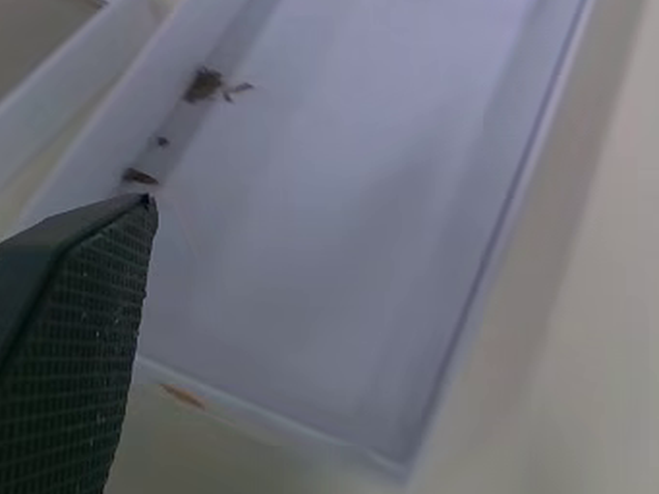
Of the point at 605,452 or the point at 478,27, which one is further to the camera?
the point at 478,27

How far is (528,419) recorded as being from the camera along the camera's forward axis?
0.168 m

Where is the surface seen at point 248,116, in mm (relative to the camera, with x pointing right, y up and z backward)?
(-23, 37, -217)

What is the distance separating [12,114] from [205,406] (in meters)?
0.094

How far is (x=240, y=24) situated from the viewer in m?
0.236

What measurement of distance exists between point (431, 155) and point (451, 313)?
1.85 inches

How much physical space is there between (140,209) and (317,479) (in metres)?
0.090

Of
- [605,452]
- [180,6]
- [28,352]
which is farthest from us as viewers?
[180,6]

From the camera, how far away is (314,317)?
0.607 feet

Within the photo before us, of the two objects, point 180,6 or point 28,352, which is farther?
point 180,6

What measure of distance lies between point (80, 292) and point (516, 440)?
116 millimetres

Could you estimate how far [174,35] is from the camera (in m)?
0.217

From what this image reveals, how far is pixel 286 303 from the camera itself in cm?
18.7

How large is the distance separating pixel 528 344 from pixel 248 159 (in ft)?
0.292

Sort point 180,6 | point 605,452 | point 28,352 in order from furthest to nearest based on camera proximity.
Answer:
point 180,6
point 605,452
point 28,352

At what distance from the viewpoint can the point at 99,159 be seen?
0.205 m

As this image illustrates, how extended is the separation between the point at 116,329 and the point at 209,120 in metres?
0.138

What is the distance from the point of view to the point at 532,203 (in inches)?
7.63

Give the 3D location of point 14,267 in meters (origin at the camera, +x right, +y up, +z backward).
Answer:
(-0.030, -0.002, -0.074)

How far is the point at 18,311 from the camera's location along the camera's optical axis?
0.068 metres

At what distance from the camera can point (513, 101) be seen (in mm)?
210

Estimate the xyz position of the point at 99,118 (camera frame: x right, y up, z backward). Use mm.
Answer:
(-61, 34, -202)

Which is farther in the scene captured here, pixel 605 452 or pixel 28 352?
pixel 605 452
